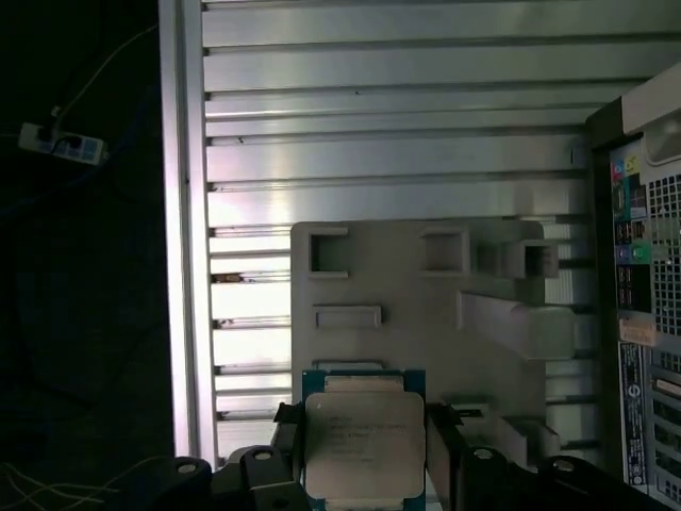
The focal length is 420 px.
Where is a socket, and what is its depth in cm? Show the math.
Location: (90, 153)
Endpoints: (20, 135), (106, 154)
Apparent size = sqrt((106 - 20)^2 + (154 - 135)^2) = 88 px
True size ≈ 23.8 cm
Distance = focal length * true size / apparent size = 420 * 23.8 / 88 = 113.6 cm
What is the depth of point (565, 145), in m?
0.37
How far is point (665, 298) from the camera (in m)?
0.30
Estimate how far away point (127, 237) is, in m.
1.17
